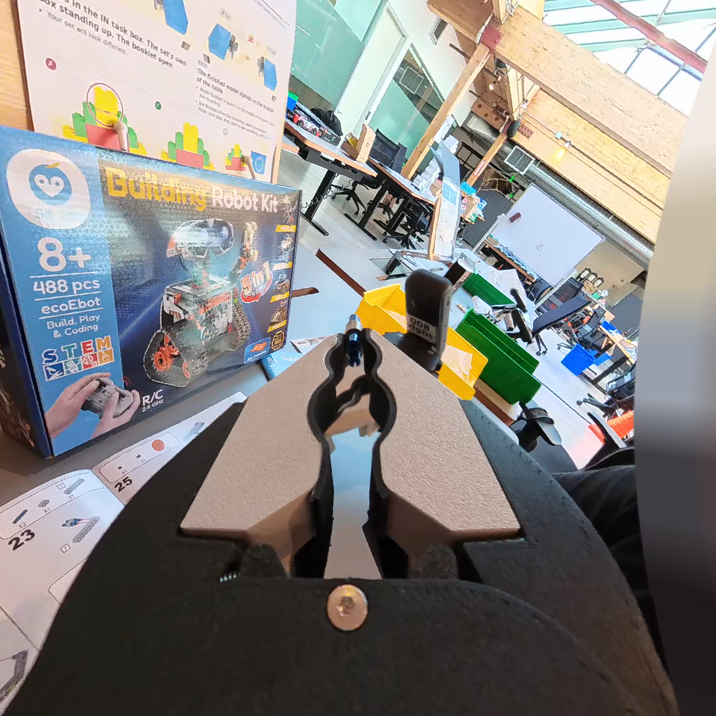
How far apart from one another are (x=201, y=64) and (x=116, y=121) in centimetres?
11.2

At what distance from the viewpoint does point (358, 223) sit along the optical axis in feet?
15.557

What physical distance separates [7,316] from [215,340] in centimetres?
18.2

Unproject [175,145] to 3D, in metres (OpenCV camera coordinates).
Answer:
(-0.185, -0.218, 0.360)

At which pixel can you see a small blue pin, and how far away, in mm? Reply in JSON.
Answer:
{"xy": [353, 345], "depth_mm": 139}

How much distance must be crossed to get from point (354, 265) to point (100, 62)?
863 millimetres

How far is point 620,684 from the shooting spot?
1.74 inches

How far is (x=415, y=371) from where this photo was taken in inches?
4.27

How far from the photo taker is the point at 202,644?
46 mm

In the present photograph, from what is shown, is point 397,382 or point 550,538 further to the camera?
point 397,382

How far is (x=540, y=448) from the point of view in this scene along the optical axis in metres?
1.422

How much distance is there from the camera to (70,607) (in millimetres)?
53

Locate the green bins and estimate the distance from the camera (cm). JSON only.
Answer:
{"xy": [502, 356], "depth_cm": 95.4}

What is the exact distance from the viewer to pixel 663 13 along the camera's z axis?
15.751 ft

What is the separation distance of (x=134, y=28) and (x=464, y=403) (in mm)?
404

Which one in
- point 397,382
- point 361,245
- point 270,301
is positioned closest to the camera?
point 397,382

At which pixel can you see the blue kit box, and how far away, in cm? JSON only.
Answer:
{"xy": [137, 289], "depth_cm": 28.7}

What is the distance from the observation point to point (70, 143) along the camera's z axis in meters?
0.218

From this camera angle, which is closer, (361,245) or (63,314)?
(63,314)

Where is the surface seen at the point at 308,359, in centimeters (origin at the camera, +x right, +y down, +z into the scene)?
(-1.6, 0.0, 11.4)
